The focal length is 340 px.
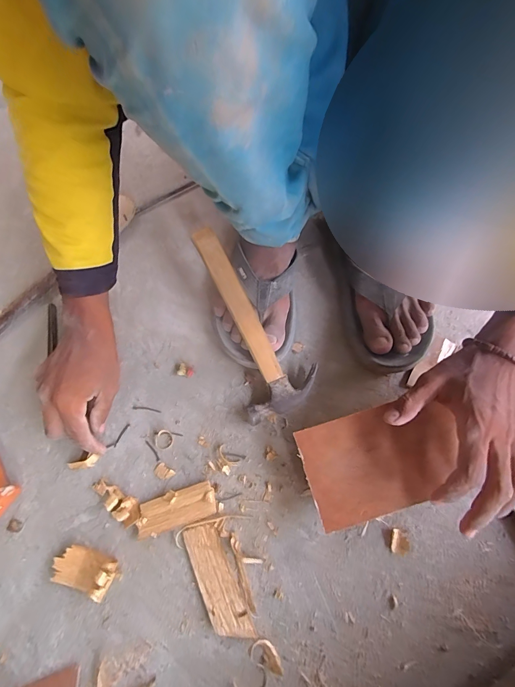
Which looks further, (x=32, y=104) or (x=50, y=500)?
(x=50, y=500)

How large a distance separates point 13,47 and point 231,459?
15.80 inches

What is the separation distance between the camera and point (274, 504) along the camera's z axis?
0.372 metres

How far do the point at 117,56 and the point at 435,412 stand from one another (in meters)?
0.393

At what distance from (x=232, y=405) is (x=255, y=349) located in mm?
78

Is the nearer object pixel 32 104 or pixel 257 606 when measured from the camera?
pixel 32 104

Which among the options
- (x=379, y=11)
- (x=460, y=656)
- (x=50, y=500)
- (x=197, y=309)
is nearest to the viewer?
(x=379, y=11)

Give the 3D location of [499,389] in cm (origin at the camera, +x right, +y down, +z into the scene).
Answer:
(21.6, 4.1, 30.0)

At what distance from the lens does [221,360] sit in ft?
1.464

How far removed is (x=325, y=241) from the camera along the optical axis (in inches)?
20.07

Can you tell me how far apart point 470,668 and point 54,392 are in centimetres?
47.4

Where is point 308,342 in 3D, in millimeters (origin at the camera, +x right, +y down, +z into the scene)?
(68, -2, 453)

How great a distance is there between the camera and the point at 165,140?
0.214 meters

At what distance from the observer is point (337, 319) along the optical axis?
0.460 meters

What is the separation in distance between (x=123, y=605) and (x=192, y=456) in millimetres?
154

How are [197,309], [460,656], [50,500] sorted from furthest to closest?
[197,309]
[50,500]
[460,656]

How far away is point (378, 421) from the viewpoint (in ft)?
1.198

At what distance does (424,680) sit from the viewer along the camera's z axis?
30.7 centimetres

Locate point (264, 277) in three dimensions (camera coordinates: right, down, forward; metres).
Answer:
(0.009, -0.086, 0.437)

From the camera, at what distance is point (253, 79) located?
17.2cm

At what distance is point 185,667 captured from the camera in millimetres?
317

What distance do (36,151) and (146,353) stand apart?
247 millimetres

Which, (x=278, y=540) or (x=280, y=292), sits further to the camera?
(x=280, y=292)
